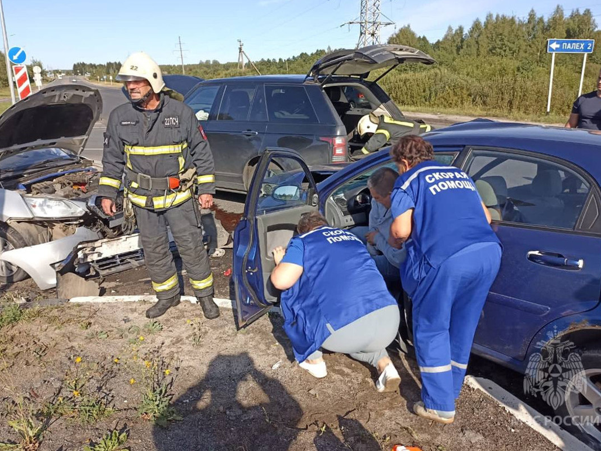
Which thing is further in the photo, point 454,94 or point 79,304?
point 454,94

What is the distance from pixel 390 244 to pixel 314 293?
53 cm

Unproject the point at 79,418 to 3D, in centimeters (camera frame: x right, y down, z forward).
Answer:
(-124, 108, 266)

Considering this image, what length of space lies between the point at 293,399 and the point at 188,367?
772mm

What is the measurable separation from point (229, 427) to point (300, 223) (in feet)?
4.04

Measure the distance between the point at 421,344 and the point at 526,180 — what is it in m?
1.11

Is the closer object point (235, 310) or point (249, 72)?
point (235, 310)

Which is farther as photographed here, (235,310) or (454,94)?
(454,94)

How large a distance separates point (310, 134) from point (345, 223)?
2.46 meters

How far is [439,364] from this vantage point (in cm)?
251

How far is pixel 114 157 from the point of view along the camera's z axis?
364cm

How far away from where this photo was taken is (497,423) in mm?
2585

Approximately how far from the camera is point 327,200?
374 centimetres

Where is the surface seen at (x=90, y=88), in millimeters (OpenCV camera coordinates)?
(-2150, -1402, 4869)

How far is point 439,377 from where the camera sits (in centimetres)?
251

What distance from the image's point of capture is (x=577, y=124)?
493 cm

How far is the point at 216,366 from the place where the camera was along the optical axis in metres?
3.19

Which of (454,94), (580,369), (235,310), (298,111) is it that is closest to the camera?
(580,369)

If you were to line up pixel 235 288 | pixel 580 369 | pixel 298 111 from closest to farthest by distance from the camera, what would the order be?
pixel 580 369, pixel 235 288, pixel 298 111

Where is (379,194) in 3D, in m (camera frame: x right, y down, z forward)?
(0.51, -0.20, 3.05)

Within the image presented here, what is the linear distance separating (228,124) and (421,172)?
4.70 meters

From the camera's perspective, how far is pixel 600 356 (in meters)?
2.24

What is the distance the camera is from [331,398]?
2.87 meters
